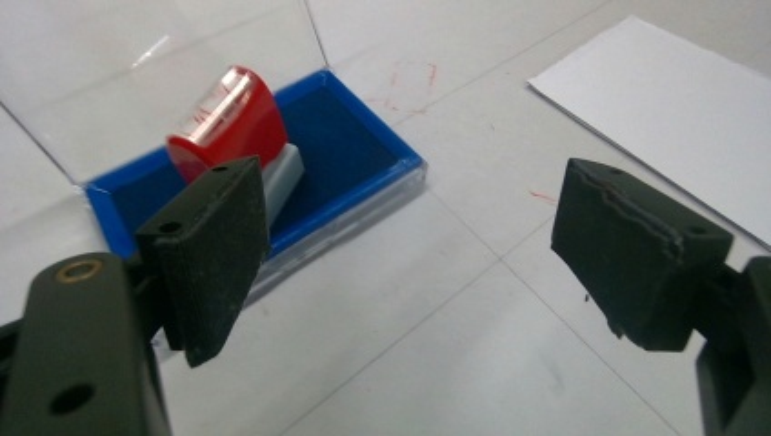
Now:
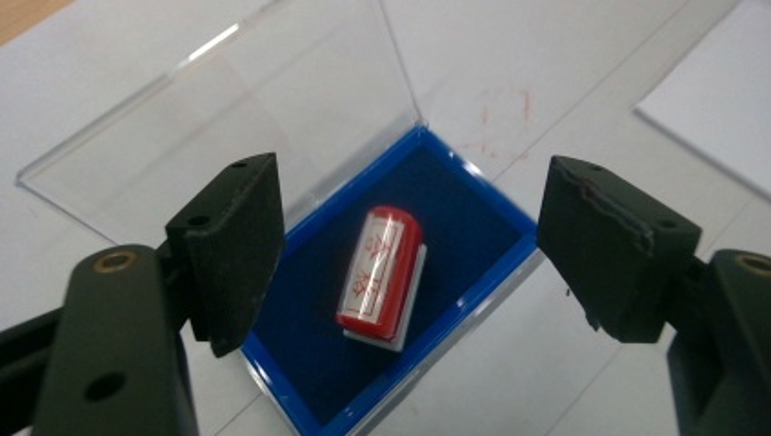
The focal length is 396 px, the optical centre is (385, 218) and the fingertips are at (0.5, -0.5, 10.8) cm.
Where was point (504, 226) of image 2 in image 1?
[384, 151]
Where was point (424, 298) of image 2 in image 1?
[294, 201]
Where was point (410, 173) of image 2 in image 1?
[308, 106]
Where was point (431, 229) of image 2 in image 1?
[315, 149]
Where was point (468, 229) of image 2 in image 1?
[350, 151]
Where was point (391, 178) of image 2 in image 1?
[290, 107]
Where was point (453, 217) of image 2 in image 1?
[339, 140]
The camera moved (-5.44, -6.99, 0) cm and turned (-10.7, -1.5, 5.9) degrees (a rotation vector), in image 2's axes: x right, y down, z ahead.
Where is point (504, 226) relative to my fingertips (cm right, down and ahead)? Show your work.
Match in image 1: (384, 151)
Lens distortion: small
With the camera's turn undone = (384, 151) rotated by (10.7, 1.5, -5.9) degrees = (383, 72)
Disparity in y = 72 - 226 = -154 px
Pixels from centre = 72 - 218 = -146 px
Depth = (focal length × move down - pixels from centre × move ahead) / disparity = (396 × (-6.99) - (-146) × 0) / (-154) = (-2768.04 - 0) / (-154) = -2768.04 / (-154) = 18.0 cm
Right of the camera = (x - centre x) × depth / focal length = (504 - 385) × 18.0 / 396 = 5.4 cm
Down from the camera = (y - centre y) × depth / focal length = (226 - 218) × 18.0 / 396 = 0.4 cm
From the fingertips = (right, down, depth) - fingertips = (5.4, 0.4, 18.0) - (0.5, -0.5, 10.8) = (4.9, 0.9, 7.2) cm
Would closing now pinch that exact spot? no
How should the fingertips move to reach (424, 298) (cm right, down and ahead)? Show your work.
Match in image 1: (294, 201)
Lens distortion: small
With the camera's turn undone = (294, 201) rotated by (10.7, 1.5, -5.9) degrees = (298, 135)
Disparity in y = 135 - 298 = -163 px
Pixels from centre = 135 - 218 = -83 px
Depth = (focal length × move down - pixels from centre × move ahead) / disparity = (396 × (-6.99) - (-83) × 0) / (-163) = (-2768.04 - 0) / (-163) = -2768.04 / (-163) = 17.0 cm
Right of the camera = (x - centre x) × depth / focal length = (424 - 385) × 17.0 / 396 = 1.7 cm
Down from the camera = (y - centre y) × depth / focal length = (298 - 218) × 17.0 / 396 = 3.4 cm
From the fingertips = (right, down, depth) - fingertips = (1.7, 3.4, 17.0) - (0.5, -0.5, 10.8) = (1.2, 3.9, 6.2) cm
Would closing now pinch that exact spot? no
